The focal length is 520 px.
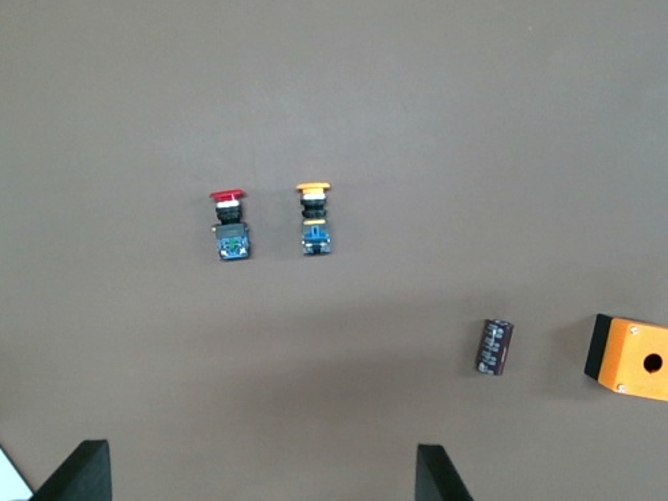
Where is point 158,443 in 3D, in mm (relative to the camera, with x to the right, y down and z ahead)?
(-220, 242, 629)

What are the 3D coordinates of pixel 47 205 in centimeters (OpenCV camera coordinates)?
(-34.3, -5.4, 60.3)

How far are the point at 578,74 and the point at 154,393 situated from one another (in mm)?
628

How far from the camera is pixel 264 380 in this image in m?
0.629

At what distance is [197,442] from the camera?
631mm

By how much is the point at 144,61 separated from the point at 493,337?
1.691ft

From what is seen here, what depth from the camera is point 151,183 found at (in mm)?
606

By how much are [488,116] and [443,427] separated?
1.234ft

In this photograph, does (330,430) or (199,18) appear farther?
(330,430)

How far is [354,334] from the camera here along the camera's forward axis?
24.78 inches

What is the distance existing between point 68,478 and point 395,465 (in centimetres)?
58.2

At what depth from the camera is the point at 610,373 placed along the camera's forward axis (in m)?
0.595

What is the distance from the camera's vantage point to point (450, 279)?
629 millimetres

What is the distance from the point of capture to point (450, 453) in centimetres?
64.5

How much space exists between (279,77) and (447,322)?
0.350 m

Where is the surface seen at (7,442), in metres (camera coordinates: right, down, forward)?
(-0.412, 0.242, 0.621)

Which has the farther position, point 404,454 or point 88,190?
point 404,454

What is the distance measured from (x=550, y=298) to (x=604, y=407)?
154 millimetres

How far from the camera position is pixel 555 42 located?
614mm

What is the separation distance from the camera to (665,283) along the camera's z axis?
2.101 feet
